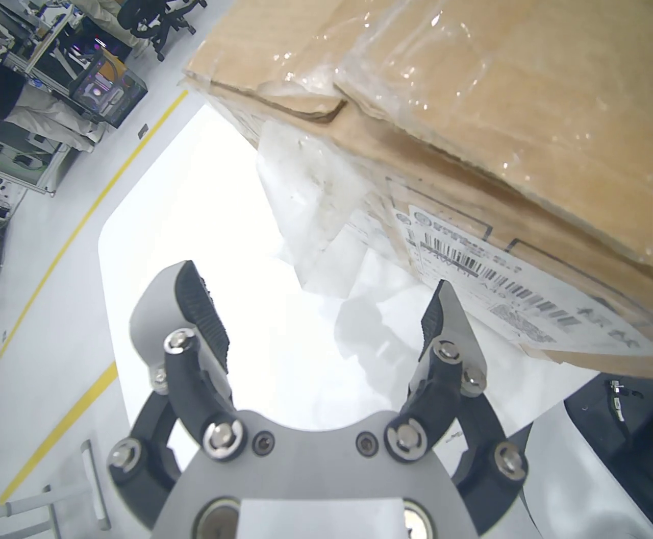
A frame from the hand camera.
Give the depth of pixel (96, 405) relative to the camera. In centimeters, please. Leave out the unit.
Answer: 132.5
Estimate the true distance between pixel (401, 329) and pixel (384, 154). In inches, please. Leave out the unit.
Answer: 6.6
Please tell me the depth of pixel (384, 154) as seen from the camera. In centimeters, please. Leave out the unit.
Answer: 6.8
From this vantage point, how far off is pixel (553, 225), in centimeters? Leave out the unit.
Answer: 4.8
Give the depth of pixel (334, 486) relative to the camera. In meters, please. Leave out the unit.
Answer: 0.049
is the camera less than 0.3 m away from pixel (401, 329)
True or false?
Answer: true
